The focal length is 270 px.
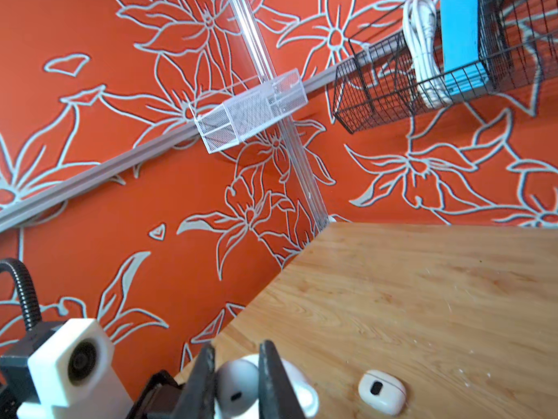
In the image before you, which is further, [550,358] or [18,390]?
[550,358]

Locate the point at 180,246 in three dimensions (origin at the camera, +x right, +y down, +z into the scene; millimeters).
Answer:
(-240, 83, 635)

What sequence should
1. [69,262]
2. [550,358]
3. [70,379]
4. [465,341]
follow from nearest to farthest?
[70,379], [550,358], [465,341], [69,262]

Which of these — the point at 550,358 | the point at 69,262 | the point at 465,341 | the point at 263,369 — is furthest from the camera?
the point at 69,262

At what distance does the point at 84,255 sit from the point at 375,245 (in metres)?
0.654

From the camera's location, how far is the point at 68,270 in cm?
48.2

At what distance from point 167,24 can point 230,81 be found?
0.657ft

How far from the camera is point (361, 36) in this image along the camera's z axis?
61.6 centimetres

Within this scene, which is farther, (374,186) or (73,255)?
(374,186)

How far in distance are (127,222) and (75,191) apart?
11.9 cm

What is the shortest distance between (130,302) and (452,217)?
74.5 centimetres

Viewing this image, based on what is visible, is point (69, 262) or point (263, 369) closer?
point (263, 369)

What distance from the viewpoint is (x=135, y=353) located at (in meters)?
0.563

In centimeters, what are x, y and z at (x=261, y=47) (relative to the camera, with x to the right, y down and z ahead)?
(-5.5, -44.1, 78.0)

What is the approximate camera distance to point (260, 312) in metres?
0.650

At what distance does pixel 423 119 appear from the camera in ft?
2.078

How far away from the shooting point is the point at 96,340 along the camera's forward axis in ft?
0.481

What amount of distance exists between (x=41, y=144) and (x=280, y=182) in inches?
23.82

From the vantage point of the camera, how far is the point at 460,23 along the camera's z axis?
1.431ft

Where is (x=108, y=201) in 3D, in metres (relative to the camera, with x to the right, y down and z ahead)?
(-0.359, -0.015, 0.530)

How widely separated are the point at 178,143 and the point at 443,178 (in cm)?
60.9

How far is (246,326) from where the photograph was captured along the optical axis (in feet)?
2.040

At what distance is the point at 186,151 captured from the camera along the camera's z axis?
64.9 cm
